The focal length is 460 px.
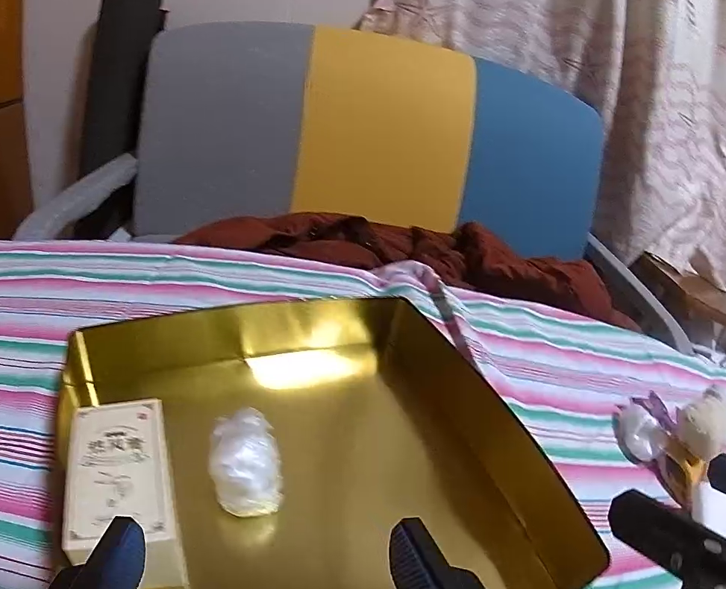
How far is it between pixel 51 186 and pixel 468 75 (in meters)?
1.28

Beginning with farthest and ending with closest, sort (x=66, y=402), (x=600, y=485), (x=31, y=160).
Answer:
(x=31, y=160), (x=600, y=485), (x=66, y=402)

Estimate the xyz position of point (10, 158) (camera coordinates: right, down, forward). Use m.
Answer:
(-1.005, -0.485, 1.045)

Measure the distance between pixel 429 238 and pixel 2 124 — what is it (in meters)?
1.20

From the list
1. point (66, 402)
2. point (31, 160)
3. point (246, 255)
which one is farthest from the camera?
point (31, 160)

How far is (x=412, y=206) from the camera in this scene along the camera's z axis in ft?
3.42

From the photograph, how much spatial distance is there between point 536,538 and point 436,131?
0.92 metres

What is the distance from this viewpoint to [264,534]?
22.4 centimetres

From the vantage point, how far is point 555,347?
51.2cm

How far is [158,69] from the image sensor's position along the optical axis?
36.41 inches

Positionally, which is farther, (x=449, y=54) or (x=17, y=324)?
(x=449, y=54)

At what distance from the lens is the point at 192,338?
0.33 m

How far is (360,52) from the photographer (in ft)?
3.15

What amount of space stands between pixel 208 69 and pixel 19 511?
100.3 centimetres

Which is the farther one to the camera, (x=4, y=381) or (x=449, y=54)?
(x=449, y=54)

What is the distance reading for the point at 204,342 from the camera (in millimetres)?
336

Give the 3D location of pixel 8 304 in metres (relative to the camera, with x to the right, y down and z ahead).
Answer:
(-0.359, -0.009, 0.372)

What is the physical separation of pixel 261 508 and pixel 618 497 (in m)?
0.18

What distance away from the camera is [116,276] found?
447 millimetres

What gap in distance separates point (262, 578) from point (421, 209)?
3.059 ft

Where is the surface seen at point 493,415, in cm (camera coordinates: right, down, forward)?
(9.2, 7.8, 29.8)

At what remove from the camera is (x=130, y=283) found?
1.441 ft
